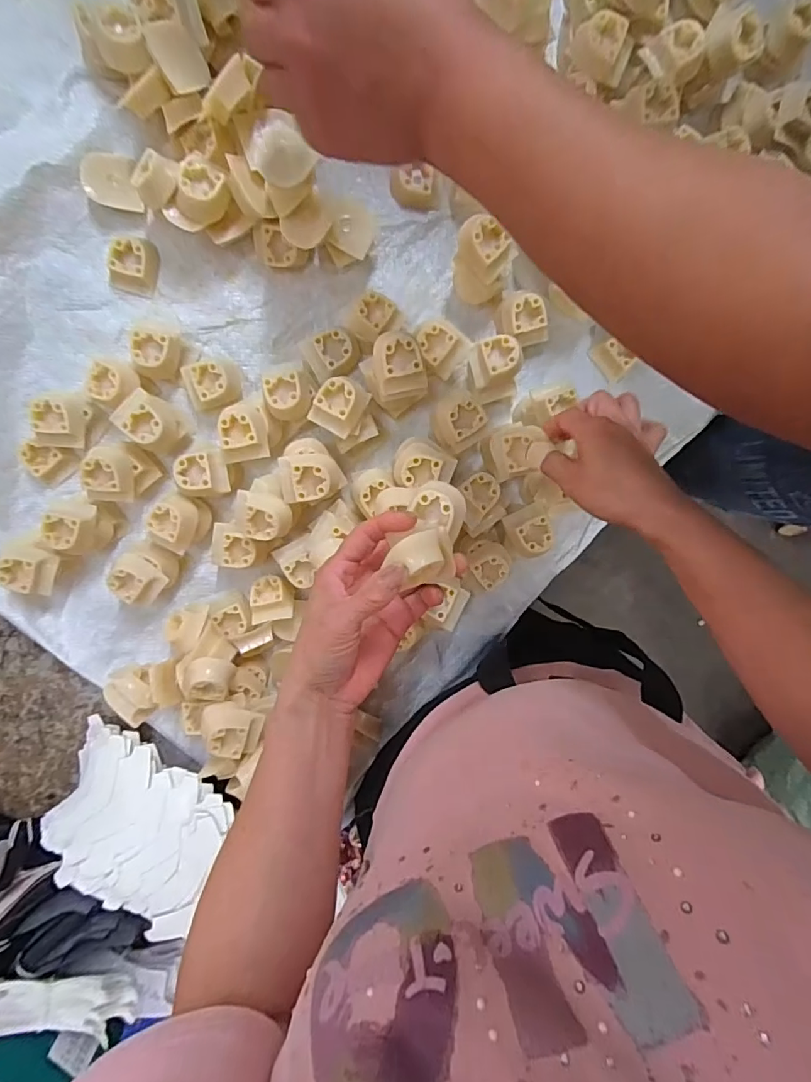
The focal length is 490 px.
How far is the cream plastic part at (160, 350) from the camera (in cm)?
42.4
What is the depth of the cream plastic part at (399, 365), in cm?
39.4
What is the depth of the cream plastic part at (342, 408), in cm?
40.7
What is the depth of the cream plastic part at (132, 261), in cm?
42.5
